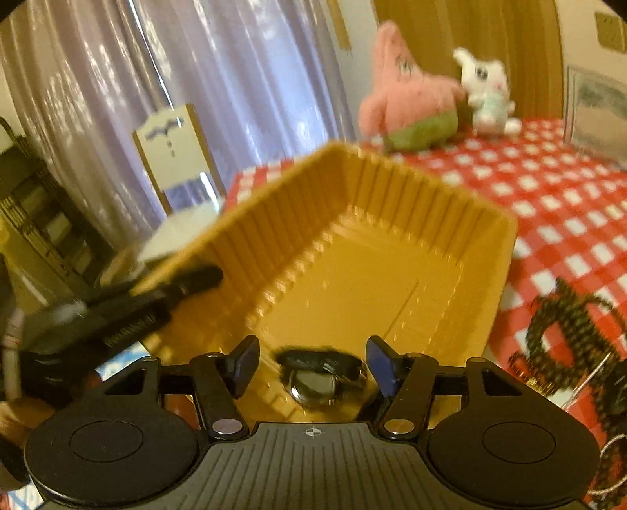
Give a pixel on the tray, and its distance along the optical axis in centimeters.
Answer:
[392, 220], 30.2 centimeters

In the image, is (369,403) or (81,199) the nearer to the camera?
(369,403)

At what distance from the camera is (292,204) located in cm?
27.8

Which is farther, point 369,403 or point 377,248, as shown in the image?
point 377,248

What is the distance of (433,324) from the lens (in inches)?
9.17

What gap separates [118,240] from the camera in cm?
164.7

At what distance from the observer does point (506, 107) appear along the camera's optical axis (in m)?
0.413

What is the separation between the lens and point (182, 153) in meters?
1.234

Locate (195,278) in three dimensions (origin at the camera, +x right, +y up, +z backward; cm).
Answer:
(-8.8, -0.6, -20.5)

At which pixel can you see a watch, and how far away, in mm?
[316, 377], 192 mm

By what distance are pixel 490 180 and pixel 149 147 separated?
145.7cm

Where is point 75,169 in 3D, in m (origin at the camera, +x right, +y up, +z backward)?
(-1.454, 0.618, -1.256)

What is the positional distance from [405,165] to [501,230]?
0.369ft

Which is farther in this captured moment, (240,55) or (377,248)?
(240,55)

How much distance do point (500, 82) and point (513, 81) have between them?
0.136m

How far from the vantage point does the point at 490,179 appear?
0.362 metres

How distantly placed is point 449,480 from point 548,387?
7.83 inches

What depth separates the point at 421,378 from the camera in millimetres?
76

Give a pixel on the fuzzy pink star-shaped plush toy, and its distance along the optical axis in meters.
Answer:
(408,94), 0.397 meters

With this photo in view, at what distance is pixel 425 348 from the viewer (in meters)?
0.220
